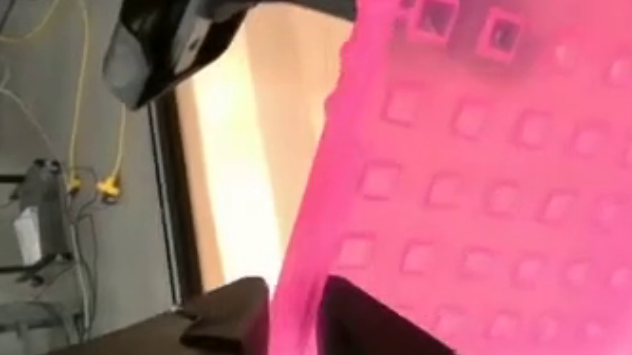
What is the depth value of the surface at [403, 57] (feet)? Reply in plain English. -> The camera is separated from the surface at [403, 57] by 0.4 ft.
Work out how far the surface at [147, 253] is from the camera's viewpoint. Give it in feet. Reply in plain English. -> The camera is separated from the surface at [147, 253] by 8.0 ft.
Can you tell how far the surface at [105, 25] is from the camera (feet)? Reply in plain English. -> From the lens, the surface at [105, 25] is about 9.1 ft away.
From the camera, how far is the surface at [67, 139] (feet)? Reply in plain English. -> The range from the camera to the surface at [67, 139] is 10.3 ft.
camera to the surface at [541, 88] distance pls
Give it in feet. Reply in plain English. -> From the viewpoint of this photo, the surface at [541, 88] is 0.4 ft away.
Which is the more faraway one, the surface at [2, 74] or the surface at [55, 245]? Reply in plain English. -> Between the surface at [55, 245] and the surface at [2, 74], the one that lies farther from the camera is the surface at [2, 74].
